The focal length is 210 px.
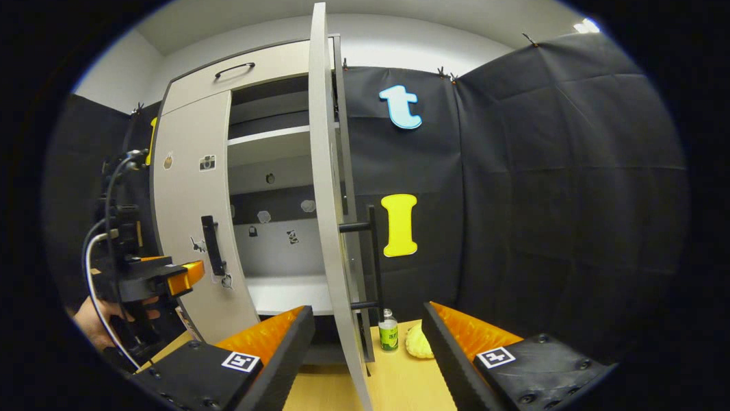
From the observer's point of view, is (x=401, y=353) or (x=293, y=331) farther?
(x=401, y=353)

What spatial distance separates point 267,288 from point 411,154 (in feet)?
2.499

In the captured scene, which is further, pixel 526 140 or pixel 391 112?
pixel 391 112

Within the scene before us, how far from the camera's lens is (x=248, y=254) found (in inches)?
24.18

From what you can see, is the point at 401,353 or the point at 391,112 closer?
the point at 401,353

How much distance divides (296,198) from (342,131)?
357 mm

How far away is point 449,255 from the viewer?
88.3 cm

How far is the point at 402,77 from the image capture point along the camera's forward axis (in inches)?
29.53

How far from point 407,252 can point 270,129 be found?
755 millimetres

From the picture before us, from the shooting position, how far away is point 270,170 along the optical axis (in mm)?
610

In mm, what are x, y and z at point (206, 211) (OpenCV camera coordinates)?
(-318, 5, 319)

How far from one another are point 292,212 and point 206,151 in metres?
0.378

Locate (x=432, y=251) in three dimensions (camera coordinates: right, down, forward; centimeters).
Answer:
(30.0, 22.9, 87.1)

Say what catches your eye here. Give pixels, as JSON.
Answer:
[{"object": "door handle", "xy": [371, 259]}, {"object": "counter", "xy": [397, 396]}]

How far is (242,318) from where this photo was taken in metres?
0.357

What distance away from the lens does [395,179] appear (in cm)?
81.0

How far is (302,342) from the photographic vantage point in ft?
0.306

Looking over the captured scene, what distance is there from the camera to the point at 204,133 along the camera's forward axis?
0.962 ft
